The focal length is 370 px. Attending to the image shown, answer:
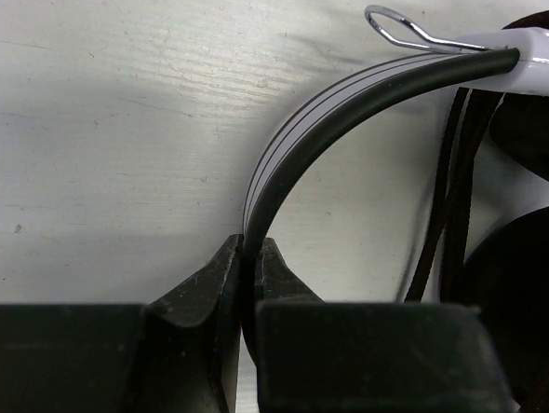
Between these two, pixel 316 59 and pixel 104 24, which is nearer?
pixel 104 24

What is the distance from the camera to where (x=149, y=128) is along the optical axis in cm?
13.3

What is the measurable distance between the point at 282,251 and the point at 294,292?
7.5cm

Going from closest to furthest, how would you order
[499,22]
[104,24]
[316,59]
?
[104,24] → [316,59] → [499,22]

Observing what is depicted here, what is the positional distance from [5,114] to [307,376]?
0.134 metres

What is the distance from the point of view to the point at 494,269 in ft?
0.598

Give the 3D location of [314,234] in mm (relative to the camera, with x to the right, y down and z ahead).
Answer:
(18, 13, 166)

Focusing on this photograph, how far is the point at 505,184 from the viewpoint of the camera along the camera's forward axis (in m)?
0.196

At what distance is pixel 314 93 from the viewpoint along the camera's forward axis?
0.493 feet

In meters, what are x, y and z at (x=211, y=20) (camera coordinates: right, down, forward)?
(-0.023, -0.068, 0.131)

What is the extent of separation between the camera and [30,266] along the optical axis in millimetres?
130

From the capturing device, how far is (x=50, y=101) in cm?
12.0

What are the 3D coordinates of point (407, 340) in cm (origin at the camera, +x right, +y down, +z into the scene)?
(1.2, 1.2, 3.2)

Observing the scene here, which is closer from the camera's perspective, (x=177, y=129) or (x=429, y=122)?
(x=177, y=129)

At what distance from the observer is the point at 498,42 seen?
0.115m

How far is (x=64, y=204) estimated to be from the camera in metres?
0.129

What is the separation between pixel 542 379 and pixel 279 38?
0.169 m

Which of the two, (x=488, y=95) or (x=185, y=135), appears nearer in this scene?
(x=185, y=135)

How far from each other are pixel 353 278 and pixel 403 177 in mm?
54

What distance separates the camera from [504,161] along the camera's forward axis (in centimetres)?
19.2

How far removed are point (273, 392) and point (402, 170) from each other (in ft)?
0.519

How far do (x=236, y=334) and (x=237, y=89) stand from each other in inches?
3.52

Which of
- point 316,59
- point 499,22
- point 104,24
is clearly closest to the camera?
point 104,24
